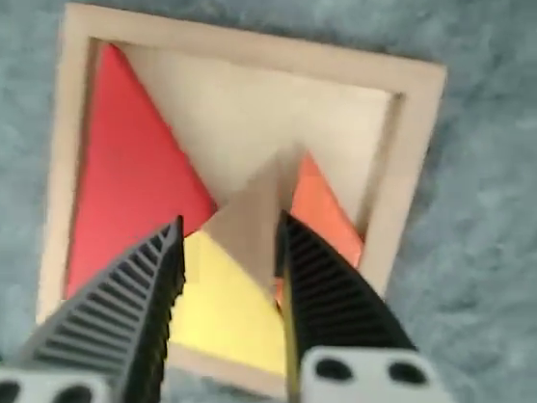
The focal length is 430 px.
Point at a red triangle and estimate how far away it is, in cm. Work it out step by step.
Pixel: (129, 177)
Edge pixels: (82, 169), (204, 186)
Size in pixels = sqrt((204 - 82)^2 + (186 - 169)^2) = 123 px
Physical size ≈ 4.4 cm
Distance = focal length * physical size / size in pixels = 430 * 4.4 / 123 = 15.4 cm
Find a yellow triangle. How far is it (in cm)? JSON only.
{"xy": [226, 298], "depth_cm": 15.2}
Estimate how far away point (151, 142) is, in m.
0.15
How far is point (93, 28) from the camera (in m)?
0.14
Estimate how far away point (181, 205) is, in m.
0.15
